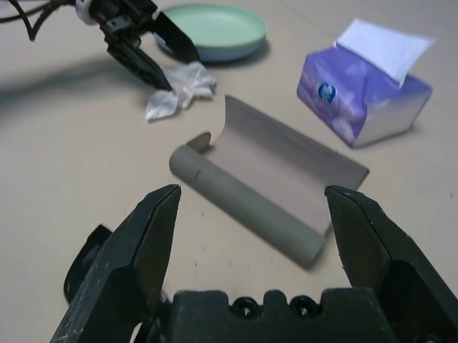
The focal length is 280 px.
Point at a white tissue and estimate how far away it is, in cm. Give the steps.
Pixel: (191, 81)
Edges: (167, 67), (185, 108)
Size in the image = sqrt((185 - 167)^2 + (108 - 67)^2) = 45 px
True size: about 5.7 cm
Distance from the camera = focal length * true size / size in the image = 280 * 5.7 / 45 = 35.5 cm
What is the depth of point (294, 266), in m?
0.221
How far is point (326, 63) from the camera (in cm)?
33.8
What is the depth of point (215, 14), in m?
0.524
